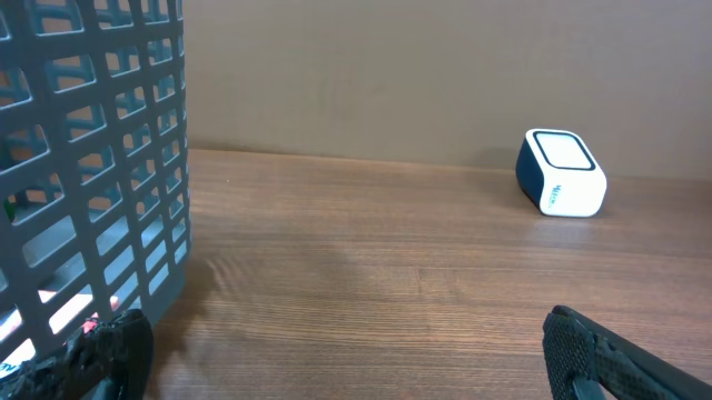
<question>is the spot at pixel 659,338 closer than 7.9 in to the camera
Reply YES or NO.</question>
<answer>NO</answer>
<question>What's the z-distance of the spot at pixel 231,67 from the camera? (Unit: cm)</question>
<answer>55.8 cm</answer>
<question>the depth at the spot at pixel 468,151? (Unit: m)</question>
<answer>0.624 m</answer>
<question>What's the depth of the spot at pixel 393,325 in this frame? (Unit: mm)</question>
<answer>320 mm</answer>
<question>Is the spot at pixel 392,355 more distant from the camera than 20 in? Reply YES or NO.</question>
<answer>NO</answer>
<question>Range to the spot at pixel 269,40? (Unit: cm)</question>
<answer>53.7 cm</answer>
